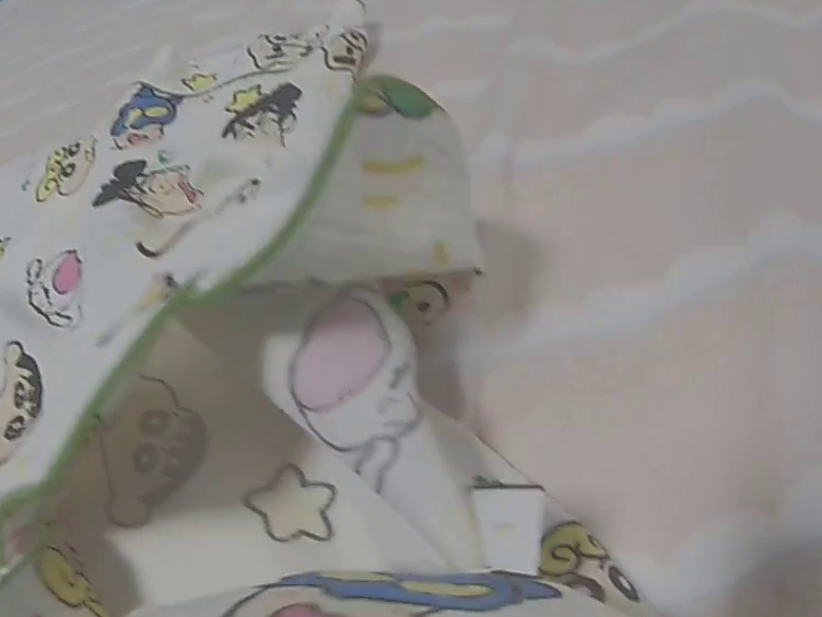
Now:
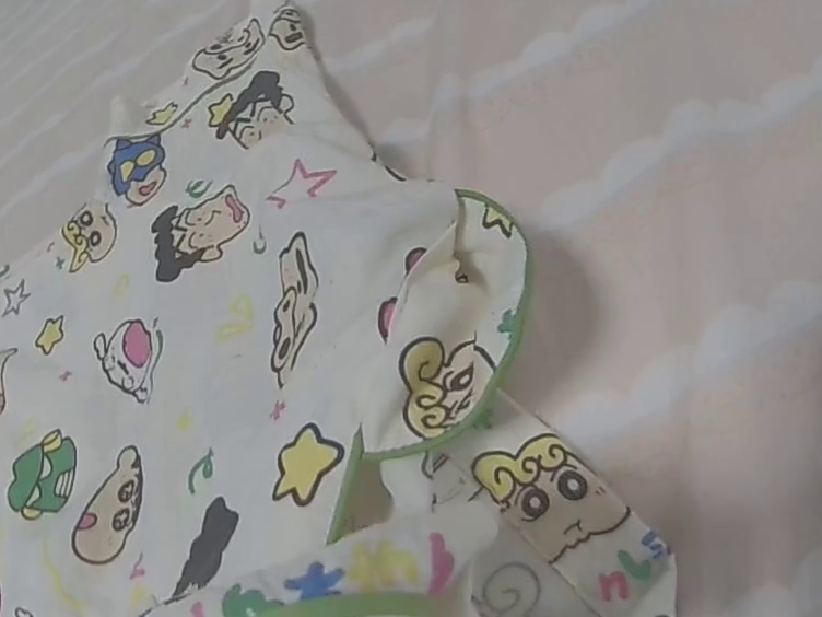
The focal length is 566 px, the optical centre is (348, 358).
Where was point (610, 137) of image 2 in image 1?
[681, 235]
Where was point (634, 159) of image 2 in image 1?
[709, 264]
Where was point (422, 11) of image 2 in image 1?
[478, 71]
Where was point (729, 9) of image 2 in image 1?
[820, 131]
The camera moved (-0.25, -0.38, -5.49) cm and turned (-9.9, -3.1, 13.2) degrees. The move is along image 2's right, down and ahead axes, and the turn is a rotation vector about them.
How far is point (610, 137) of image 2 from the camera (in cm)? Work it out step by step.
Match in image 1: (681, 235)
Lens distortion: too large to triangulate
Estimated depth ≈ 20.2 cm
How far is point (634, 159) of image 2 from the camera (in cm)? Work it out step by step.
Match in image 1: (709, 264)
Lens distortion: too large to triangulate
Estimated depth ≈ 19.4 cm
